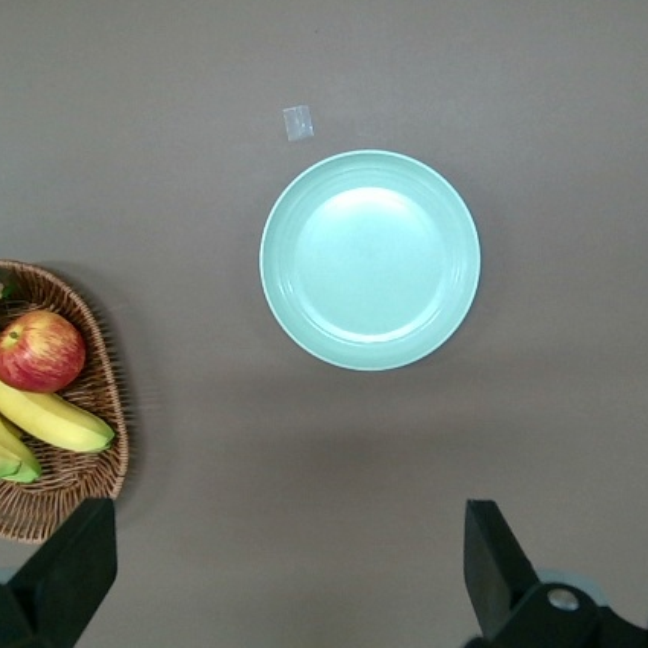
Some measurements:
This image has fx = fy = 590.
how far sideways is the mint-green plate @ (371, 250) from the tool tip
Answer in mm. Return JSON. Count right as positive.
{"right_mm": 48}
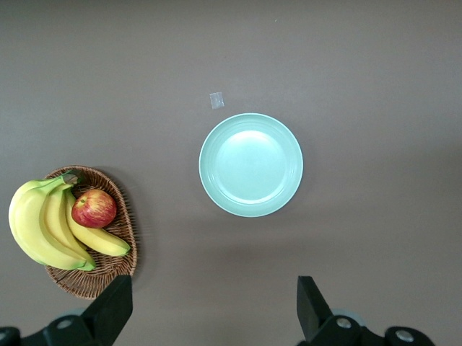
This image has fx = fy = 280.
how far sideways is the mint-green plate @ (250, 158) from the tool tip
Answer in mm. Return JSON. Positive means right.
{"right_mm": 44}
